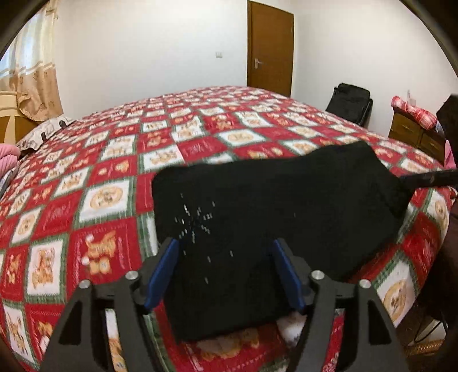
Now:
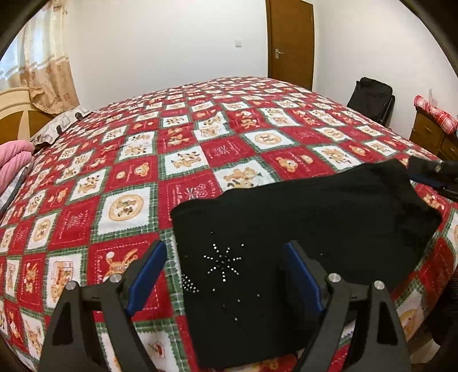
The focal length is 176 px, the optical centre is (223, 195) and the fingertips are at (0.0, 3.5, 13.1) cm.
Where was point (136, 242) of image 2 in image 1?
[115, 226]
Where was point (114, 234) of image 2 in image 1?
[94, 220]
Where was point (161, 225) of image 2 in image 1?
[138, 210]
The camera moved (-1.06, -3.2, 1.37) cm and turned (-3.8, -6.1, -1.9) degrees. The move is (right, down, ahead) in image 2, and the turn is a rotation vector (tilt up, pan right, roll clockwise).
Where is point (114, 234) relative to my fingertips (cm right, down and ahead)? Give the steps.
In image 1: (94, 220)
Lens distortion: large, but it has little effect on this depth
Corrected for the turn = (94, 220) rotated by (3.8, 6.1, 1.9) degrees = (121, 203)
Parallax in y = 203 - 234 = -31 px
Pixels from centre = 203 - 195 = 8 px
Depth = (focal length · move down - pixels from centre · move ahead) / parallax = (176 · (-3.2) - 8 · 1.37) / (-31) = (-563.2 - 10.96) / (-31) = -574.16 / (-31) = 18.5 cm
Right of the camera ≈ -13.7 cm
Down from the camera ≈ 4.9 cm
From the fingertips = (right, down, depth) - fingertips = (-13.7, 4.9, 18.5) - (0.0, 3.5, 13.1) = (-13.7, 1.4, 5.4) cm
Between the fingers? no
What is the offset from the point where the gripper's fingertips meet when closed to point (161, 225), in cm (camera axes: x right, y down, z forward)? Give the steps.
In image 1: (138, 210)
Lens distortion: small
Corrected for the turn = (138, 210) rotated by (3.8, 6.1, 1.9) degrees = (160, 195)
Parallax in y = 195 - 225 = -30 px
Pixels from centre = 195 - 195 = 0 px
Depth = (focal length · move down - pixels from centre · move ahead) / parallax = (176 · (-3.2) - 0 · 1.37) / (-30) = (-563.2 - 0) / (-30) = -563.2 / (-30) = 18.8 cm
Right of the camera ≈ -7.0 cm
Down from the camera ≈ 3.4 cm
From the fingertips = (right, down, depth) - fingertips = (-7.0, 3.4, 18.8) - (0.0, 3.5, 13.1) = (-7.0, -0.1, 5.7) cm
Between the fingers? no
